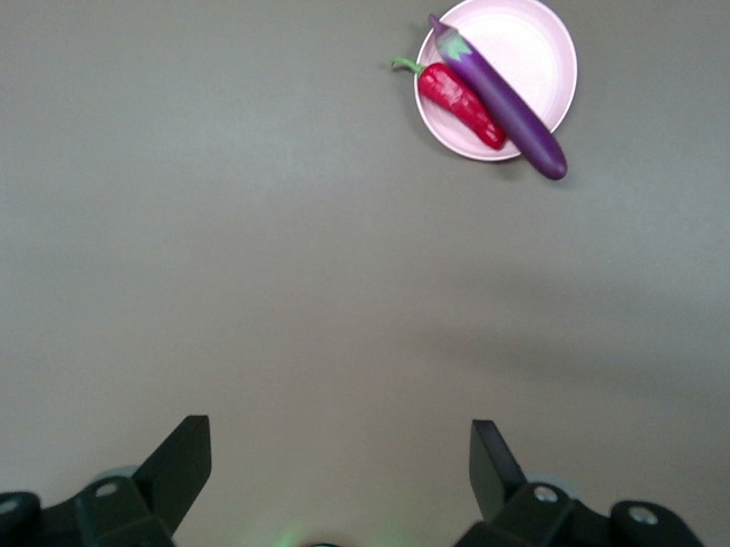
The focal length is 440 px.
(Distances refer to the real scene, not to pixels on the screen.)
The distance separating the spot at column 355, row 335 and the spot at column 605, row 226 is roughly thirty-seven centimetres.
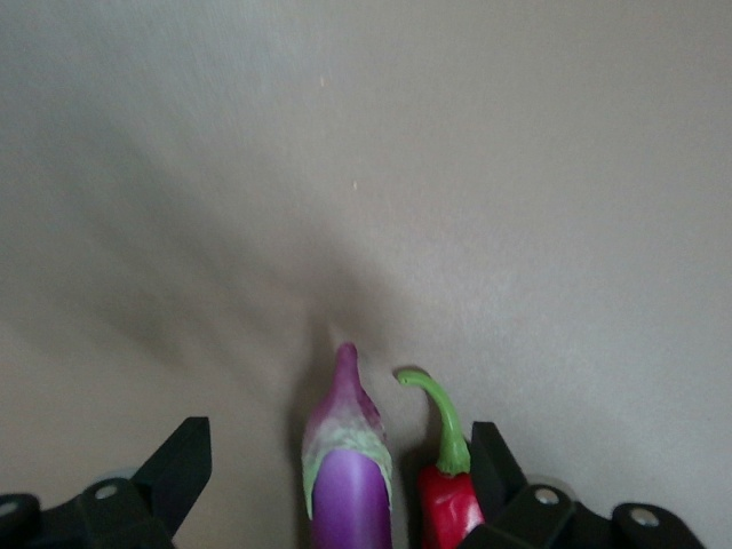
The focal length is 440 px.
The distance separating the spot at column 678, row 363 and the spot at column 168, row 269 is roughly twenty-four centimetres.
